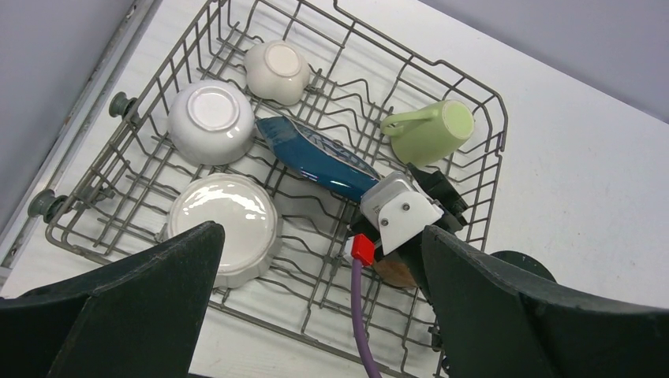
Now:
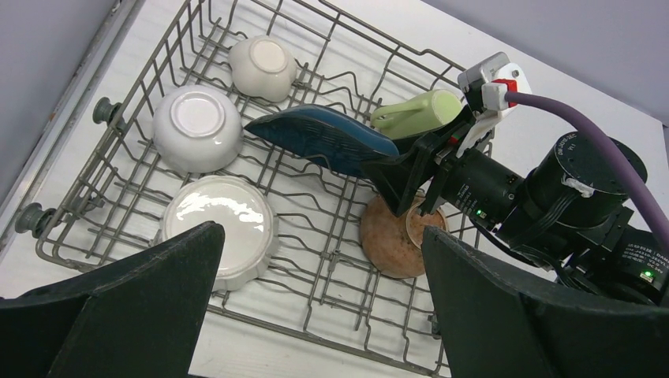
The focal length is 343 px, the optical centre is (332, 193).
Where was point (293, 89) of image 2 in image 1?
[305, 93]
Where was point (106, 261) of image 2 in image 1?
[112, 251]
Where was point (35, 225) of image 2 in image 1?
[47, 210]
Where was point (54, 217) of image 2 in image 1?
[65, 204]
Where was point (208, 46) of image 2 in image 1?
[225, 49]
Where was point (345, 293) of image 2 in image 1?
[345, 298]
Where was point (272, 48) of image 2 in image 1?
[287, 53]
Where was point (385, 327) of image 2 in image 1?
[384, 336]
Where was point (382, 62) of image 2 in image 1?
[395, 71]
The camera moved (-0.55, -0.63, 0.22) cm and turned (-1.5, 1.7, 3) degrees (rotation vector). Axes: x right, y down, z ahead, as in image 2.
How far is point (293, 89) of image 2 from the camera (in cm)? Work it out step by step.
Same point in image 1: (305, 93)
Lens distortion: small
Corrected for the turn = (305, 93) rotated by (1.5, -1.7, -3) degrees = (289, 85)
Shift in x = 289 - 293 = -4 px, too small to triangulate
Depth ≈ 51.4 cm
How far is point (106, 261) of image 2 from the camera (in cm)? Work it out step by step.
Same point in image 1: (112, 251)
Lens distortion: small
Corrected for the turn = (112, 251) rotated by (1.5, -1.7, -3) degrees = (102, 255)
Shift in y = 255 - 261 = -6 px, too small to triangulate
Depth ≈ 37.8 cm
